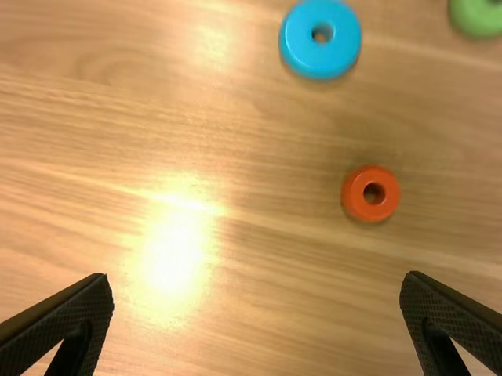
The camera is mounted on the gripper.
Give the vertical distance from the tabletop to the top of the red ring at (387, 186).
0.8 in
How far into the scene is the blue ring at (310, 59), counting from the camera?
9.0 in
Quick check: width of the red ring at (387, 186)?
1.7 in
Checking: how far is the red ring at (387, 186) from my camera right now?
9.1 in
